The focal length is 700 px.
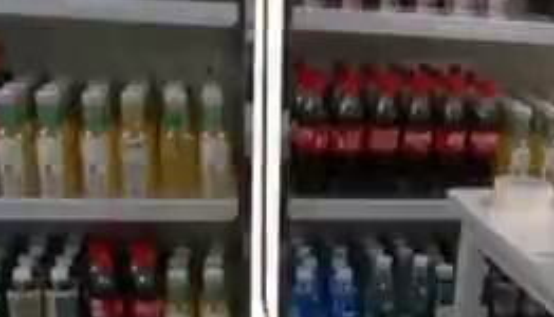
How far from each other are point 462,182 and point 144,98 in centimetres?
64.6

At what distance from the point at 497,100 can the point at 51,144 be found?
877 mm

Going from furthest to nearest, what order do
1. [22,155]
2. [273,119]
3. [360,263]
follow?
[360,263] → [22,155] → [273,119]

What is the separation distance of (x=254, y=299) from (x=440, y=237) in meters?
0.504

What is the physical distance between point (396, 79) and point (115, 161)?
1.860 feet

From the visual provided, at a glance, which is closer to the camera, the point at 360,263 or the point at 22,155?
the point at 22,155

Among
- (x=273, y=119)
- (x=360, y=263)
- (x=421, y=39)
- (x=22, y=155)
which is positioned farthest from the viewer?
(x=421, y=39)

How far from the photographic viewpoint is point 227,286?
143.2cm

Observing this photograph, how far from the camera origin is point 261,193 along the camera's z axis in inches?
48.35

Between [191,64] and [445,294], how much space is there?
77.7 cm

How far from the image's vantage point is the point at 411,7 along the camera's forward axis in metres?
1.396

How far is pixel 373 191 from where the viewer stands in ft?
4.635

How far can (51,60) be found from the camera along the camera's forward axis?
163.8 cm

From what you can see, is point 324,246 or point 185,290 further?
point 324,246

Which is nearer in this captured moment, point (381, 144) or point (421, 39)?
point (381, 144)

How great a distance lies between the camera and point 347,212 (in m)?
1.373

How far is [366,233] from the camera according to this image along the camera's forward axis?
5.238 feet

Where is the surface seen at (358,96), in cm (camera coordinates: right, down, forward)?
(16.4, -12.1, 140.2)

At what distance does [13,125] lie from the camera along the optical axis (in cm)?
134.5

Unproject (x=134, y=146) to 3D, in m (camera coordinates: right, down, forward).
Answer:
(-0.259, -0.017, 1.354)

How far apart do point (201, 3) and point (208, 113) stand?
0.633ft

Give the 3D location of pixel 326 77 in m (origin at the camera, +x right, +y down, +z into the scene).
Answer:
(0.102, -0.157, 1.419)

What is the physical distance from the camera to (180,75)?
168.7cm
